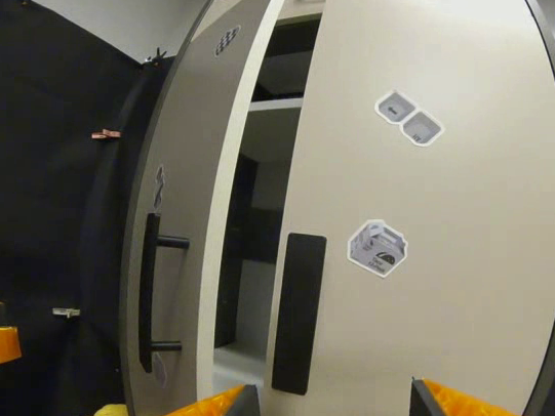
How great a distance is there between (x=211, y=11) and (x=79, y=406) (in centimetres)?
115.6

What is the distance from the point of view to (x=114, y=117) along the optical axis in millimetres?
1043

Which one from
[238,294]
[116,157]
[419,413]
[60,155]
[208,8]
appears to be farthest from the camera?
[116,157]

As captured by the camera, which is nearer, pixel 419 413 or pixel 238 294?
pixel 419 413

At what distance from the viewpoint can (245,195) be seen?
64.8 centimetres

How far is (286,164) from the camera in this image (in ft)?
2.122

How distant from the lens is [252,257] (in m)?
0.628

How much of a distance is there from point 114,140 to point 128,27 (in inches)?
31.70

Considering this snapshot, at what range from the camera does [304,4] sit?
383 mm

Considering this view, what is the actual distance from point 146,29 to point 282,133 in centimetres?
142.1

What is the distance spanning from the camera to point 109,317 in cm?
86.9

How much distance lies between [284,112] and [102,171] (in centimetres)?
82.4

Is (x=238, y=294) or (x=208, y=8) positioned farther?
(x=238, y=294)

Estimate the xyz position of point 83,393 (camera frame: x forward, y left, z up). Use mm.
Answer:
(703, 623, -598)

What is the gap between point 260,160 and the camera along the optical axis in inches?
25.98

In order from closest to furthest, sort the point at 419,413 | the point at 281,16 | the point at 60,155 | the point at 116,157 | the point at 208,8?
the point at 419,413, the point at 281,16, the point at 208,8, the point at 60,155, the point at 116,157

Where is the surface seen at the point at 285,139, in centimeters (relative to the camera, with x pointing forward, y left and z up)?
(51.6, -1.1, 12.4)

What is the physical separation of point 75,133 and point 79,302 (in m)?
0.608

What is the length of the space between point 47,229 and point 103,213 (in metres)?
0.203

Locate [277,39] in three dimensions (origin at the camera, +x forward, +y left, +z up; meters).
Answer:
(0.443, 0.010, 0.295)

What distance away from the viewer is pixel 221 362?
1.590ft

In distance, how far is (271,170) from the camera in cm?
65.8

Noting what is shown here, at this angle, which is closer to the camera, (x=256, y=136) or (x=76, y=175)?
(x=256, y=136)
